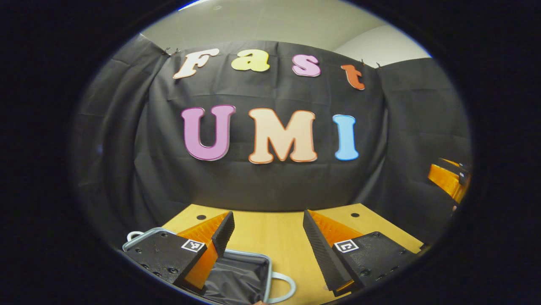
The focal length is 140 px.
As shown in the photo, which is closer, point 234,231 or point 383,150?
point 234,231

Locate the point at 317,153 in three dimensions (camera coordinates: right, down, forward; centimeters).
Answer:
(24.1, -1.1, 66.4)

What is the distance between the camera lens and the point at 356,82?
664mm

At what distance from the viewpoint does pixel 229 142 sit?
2.053 feet

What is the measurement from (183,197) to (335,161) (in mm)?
941

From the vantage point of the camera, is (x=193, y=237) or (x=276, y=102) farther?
(x=276, y=102)

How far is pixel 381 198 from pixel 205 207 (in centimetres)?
111.2

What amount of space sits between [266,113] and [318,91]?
34.5 cm

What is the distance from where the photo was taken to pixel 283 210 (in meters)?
0.693

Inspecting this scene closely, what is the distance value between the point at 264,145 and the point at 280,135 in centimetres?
9.4

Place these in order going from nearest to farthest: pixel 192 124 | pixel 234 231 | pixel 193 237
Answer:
pixel 193 237 → pixel 234 231 → pixel 192 124

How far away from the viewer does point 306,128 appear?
644 millimetres

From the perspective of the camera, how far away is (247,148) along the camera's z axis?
25.13 inches

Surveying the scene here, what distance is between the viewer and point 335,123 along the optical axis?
0.664 metres

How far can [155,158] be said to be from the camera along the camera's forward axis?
0.623 meters

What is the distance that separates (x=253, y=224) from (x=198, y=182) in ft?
1.290

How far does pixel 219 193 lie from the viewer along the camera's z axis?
68.0 centimetres

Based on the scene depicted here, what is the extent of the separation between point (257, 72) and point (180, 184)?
872mm

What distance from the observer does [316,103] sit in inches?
25.68

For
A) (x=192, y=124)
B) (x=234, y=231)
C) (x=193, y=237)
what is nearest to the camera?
(x=193, y=237)

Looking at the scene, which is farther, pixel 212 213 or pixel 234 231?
pixel 212 213

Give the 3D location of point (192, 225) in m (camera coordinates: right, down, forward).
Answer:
(-0.369, 0.375, 0.480)

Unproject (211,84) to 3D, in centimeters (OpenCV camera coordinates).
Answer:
(-32.0, -43.7, 59.6)
